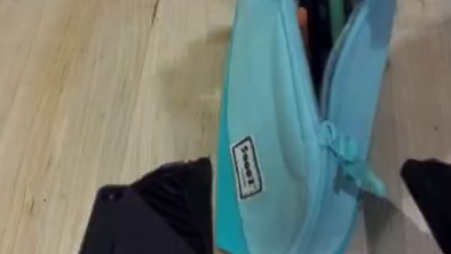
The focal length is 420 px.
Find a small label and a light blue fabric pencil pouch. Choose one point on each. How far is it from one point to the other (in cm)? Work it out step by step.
Small label: at (248, 179), depth ≈ 23.1 cm
Light blue fabric pencil pouch: at (294, 174), depth ≈ 19.9 cm
Difference across the image ≈ 2.0 cm
Depth difference = 23.1 − 19.9 = 3.2 cm
Total distance = √(difference across the image² + depth difference²) = √(2.0² + 3.2²) = 3.8 cm
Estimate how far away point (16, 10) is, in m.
0.342
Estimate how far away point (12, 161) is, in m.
0.286
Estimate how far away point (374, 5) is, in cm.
22.2
